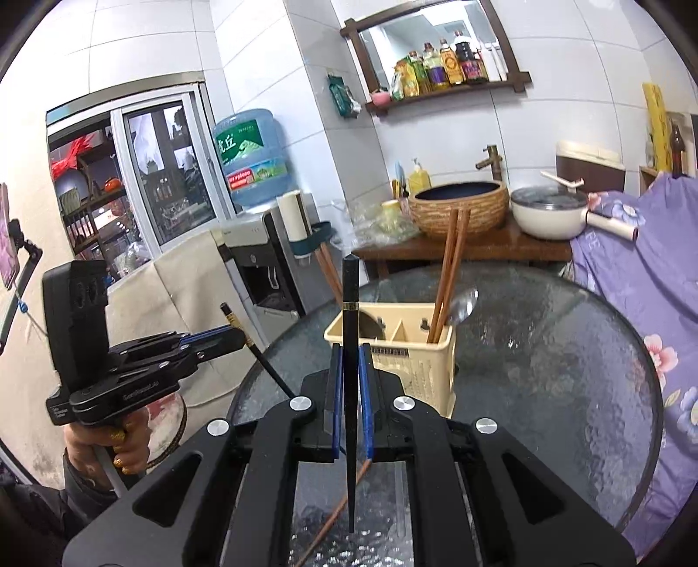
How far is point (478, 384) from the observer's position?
0.350 meters

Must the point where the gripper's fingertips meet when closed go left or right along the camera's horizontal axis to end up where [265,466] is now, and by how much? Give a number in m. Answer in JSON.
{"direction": "left", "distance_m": 0.021}

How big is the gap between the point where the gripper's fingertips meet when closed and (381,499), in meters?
0.248

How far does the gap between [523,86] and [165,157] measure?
1.539 metres

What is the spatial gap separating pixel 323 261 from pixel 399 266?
29.24 inches

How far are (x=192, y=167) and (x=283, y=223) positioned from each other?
0.591 meters

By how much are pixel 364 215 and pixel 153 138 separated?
3.299 feet

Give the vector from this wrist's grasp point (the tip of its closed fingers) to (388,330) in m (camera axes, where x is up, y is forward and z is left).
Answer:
(-0.027, 0.214, -0.051)

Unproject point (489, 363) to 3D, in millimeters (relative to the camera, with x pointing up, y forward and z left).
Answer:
(-132, 376, -226)

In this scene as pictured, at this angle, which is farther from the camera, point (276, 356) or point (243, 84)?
point (243, 84)

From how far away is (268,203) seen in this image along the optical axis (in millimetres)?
983

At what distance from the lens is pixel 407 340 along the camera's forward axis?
1.092 feet

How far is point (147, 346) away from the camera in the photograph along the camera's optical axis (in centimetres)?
17.2

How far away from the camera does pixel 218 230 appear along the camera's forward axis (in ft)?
3.523

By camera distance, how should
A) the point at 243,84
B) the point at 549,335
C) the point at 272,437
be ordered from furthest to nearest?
1. the point at 243,84
2. the point at 549,335
3. the point at 272,437

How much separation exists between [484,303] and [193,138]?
4.237 ft

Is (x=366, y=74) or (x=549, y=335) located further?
(x=366, y=74)

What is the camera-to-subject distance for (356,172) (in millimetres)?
1062

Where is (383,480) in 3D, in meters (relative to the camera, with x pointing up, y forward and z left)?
(-0.244, 0.262, -0.042)

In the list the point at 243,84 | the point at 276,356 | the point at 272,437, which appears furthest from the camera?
the point at 243,84

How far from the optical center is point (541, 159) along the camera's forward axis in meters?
0.829

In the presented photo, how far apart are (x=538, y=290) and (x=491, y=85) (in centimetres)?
83.8

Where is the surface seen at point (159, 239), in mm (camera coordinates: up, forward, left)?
(177, 906, 787)

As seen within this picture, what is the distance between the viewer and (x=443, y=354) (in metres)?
0.243

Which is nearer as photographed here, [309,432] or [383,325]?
[309,432]

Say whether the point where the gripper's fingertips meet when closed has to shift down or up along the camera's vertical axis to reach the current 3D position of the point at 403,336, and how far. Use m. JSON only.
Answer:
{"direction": "down", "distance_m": 0.032}

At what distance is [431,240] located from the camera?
0.909 meters
